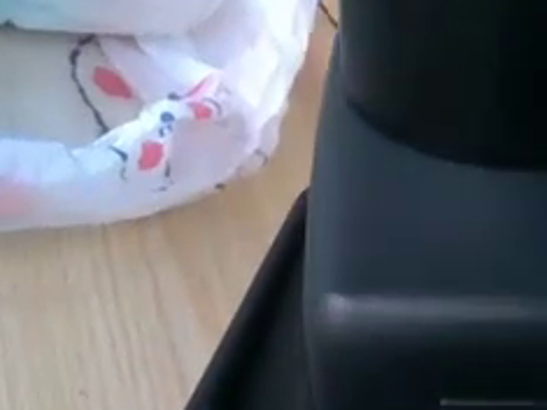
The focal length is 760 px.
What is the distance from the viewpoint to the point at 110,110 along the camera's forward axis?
0.32m

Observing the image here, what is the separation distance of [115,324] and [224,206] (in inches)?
3.66

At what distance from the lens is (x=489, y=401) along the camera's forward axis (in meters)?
0.06

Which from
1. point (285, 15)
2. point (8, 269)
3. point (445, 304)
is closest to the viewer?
point (445, 304)

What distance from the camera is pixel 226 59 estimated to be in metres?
0.34

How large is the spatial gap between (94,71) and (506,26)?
28.6 centimetres

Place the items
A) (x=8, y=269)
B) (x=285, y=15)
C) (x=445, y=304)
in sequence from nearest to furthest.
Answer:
(x=445, y=304) → (x=8, y=269) → (x=285, y=15)

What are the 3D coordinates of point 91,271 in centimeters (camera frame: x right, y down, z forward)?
(-5.8, 2.3, 26.8)

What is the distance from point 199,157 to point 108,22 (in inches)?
3.09

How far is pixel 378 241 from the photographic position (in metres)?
0.06

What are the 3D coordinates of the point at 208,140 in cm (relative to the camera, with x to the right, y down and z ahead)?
(-2.2, -2.3, 28.9)

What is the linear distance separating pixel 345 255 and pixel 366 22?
2.2cm

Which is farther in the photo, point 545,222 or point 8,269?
point 8,269

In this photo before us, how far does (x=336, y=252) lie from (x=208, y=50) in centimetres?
29.4

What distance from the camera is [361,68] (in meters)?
0.07

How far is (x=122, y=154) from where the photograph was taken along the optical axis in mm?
246

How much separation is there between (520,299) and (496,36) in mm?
21

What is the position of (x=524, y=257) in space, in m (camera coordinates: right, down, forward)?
(0.020, 0.004, 0.058)

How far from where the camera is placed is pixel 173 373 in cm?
26.4

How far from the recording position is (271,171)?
0.38 metres

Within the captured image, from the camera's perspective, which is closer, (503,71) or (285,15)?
(503,71)

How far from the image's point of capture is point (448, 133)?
2.61 inches
